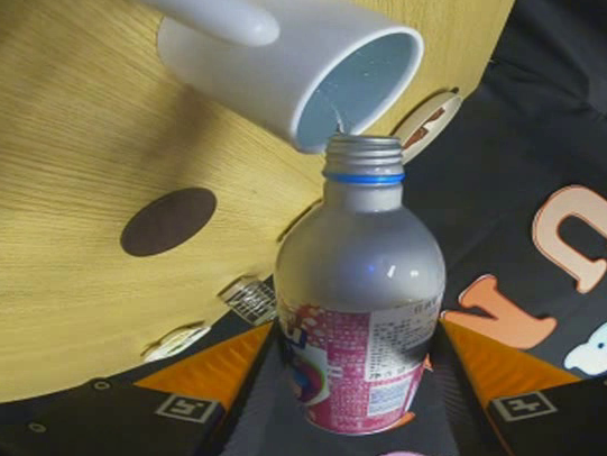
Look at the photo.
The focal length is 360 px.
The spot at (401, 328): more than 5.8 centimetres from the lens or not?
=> Yes
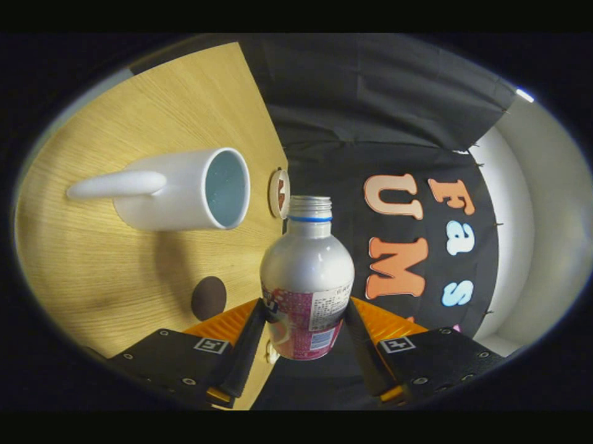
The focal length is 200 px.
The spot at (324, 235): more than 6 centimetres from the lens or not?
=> Yes
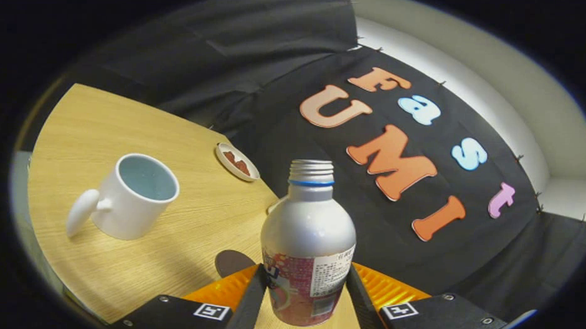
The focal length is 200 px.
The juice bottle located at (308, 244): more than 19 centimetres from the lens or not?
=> No
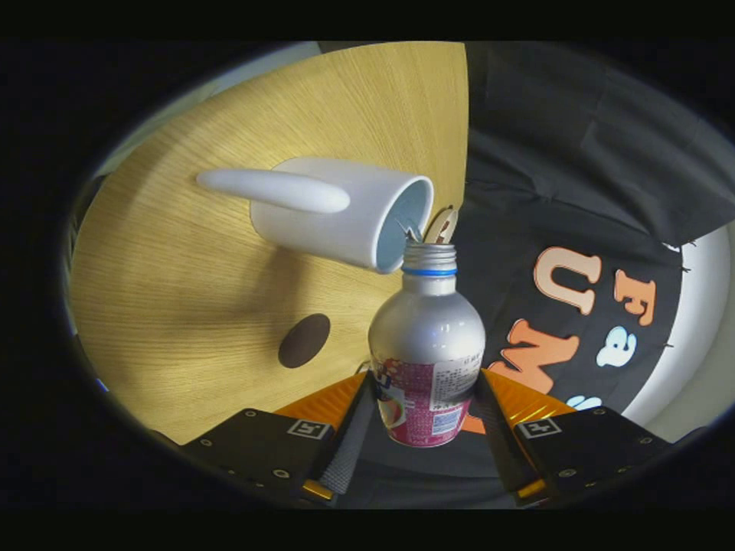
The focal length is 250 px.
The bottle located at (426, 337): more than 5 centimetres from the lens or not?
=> Yes
